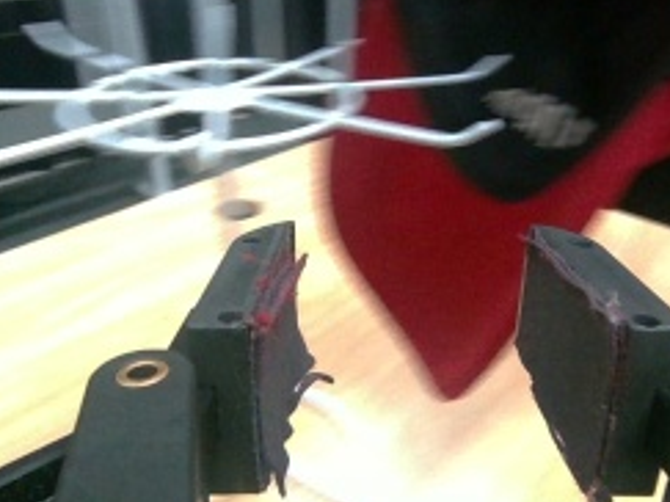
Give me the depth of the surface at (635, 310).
It's 2.9 inches away.

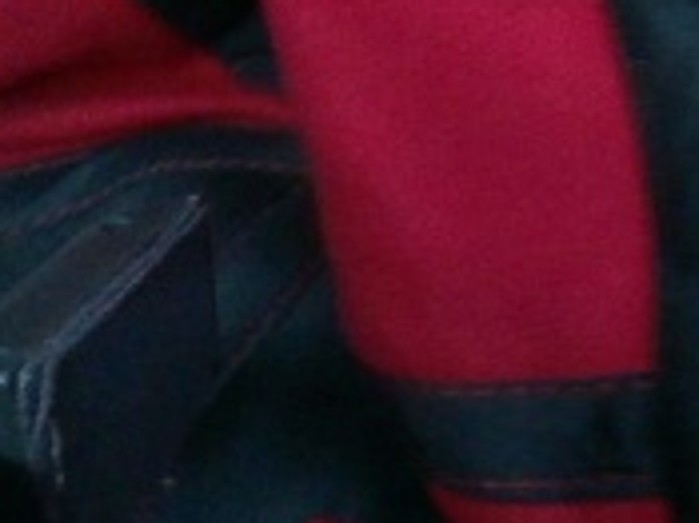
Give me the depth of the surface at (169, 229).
It's 3.6 inches away.

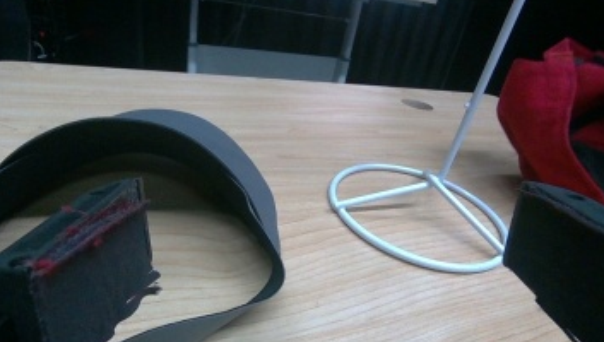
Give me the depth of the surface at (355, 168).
It's 13.0 inches away.

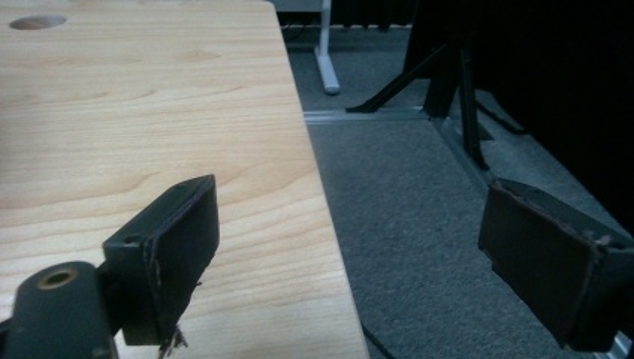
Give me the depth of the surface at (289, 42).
It's 76.0 inches away.

